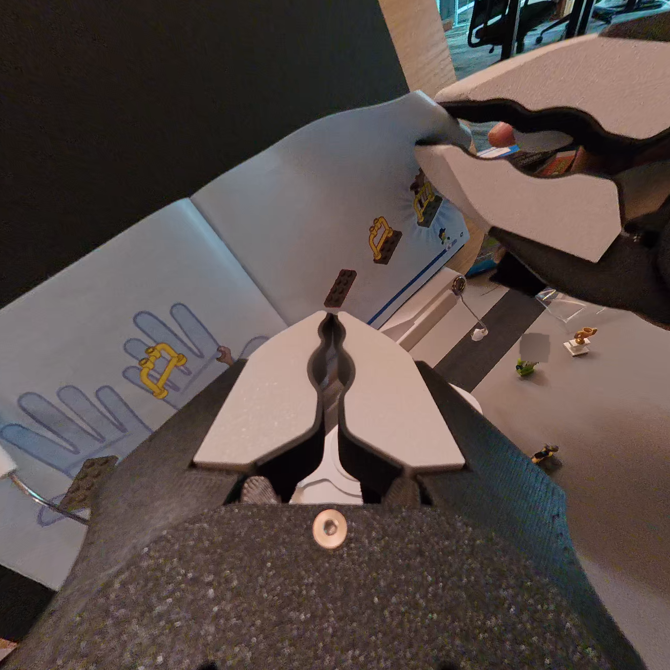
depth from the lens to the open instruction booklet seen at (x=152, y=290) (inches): 4
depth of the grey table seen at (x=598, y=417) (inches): 10
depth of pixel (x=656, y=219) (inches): 4
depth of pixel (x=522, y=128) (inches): 5
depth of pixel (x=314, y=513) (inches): 2
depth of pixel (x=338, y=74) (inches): 5
